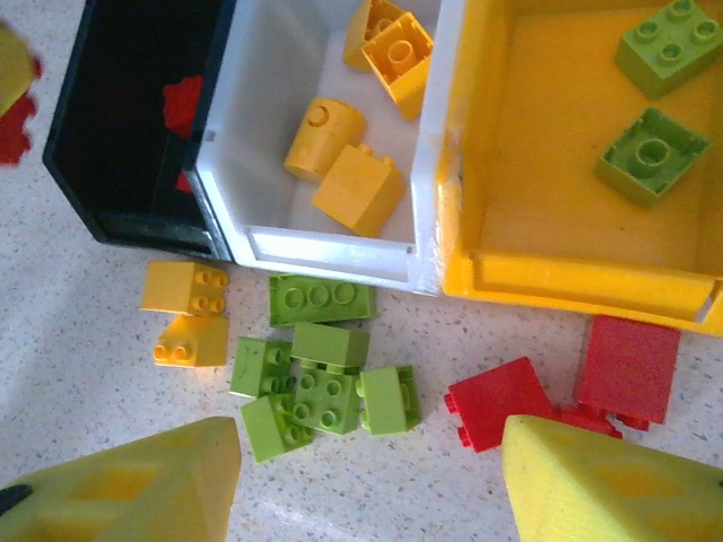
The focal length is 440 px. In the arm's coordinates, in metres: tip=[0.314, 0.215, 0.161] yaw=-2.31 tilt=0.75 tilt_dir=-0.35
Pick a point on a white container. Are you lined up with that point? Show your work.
White container: pixel (329, 250)
Spot straight below the gripper: (456, 405)
Offset right in the picture ≈ -0.059 m
Offset up in the picture ≈ 0.076 m
Picture right, in the arm's axes = (cos(yaw), sin(yaw)) = (cos(-2.31), sin(-2.31)) = (-0.674, -0.739)
Picture up, in the arm's axes = (-sin(yaw), cos(yaw)) = (0.739, -0.674)
Move = offset right * picture right + offset up * picture up = -0.059 * (-0.674, -0.739) + 0.076 * (0.739, -0.674) = (0.096, -0.008) m
Goal = tip + move = (0.314, 0.215) + (0.096, -0.008) = (0.410, 0.207) m
Length of the move = sqrt(0.096^2 + (-0.008)^2) = 0.096 m
Lined up (within 0.02 m)? 0.096 >= 0.02, so no
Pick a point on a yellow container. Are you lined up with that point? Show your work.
Yellow container: pixel (565, 282)
Spot straight below the gripper: (456, 405)
Offset right in the picture ≈ 0.051 m
Offset up in the picture ≈ 0.051 m
Picture right, in the arm's axes = (cos(yaw), sin(yaw)) = (cos(-2.31), sin(-2.31)) = (-0.674, -0.739)
Picture up, in the arm's axes = (-sin(yaw), cos(yaw)) = (0.739, -0.674)
Move = offset right * picture right + offset up * picture up = 0.051 * (-0.674, -0.739) + 0.051 * (0.739, -0.674) = (0.003, -0.072) m
Goal = tip + move = (0.314, 0.215) + (0.003, -0.072) = (0.317, 0.143) m
Length of the move = sqrt(0.003^2 + (-0.072)^2) = 0.072 m
Lined up (within 0.02 m)? 0.072 >= 0.02, so no
